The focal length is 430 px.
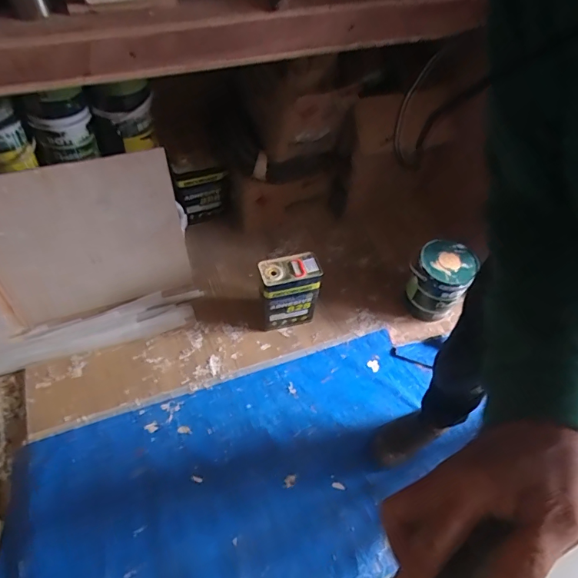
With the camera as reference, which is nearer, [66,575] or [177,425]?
[66,575]

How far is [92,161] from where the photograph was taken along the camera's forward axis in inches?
41.64

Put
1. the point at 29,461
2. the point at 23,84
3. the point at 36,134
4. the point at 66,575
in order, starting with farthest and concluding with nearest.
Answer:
the point at 36,134 > the point at 29,461 > the point at 66,575 > the point at 23,84

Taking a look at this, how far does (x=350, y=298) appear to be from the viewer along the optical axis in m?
1.498

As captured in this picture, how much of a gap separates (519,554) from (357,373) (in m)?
1.079

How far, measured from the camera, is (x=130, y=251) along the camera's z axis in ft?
4.460

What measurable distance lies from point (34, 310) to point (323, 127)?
104.1 cm

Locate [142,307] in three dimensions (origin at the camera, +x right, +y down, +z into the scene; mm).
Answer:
(-467, 60, 1369)

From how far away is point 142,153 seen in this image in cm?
111.6

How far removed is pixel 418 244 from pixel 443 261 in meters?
0.278

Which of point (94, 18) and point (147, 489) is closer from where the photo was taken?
point (94, 18)

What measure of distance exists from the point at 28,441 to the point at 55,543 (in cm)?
27.3

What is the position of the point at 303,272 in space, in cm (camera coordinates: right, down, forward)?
(4.2, -4.6, 120.5)

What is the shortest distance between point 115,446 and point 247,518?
15.32 inches

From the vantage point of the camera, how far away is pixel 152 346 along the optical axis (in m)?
1.328

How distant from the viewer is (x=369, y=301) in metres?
1.495

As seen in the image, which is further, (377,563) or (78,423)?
(78,423)

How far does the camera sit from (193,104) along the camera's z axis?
54.01 inches

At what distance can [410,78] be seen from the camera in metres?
1.327

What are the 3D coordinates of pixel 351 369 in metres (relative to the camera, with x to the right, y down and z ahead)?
(0.190, 0.244, 1.306)

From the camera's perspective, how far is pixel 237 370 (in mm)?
1294

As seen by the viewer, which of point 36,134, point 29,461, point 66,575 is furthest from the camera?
point 36,134

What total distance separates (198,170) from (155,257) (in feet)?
1.206
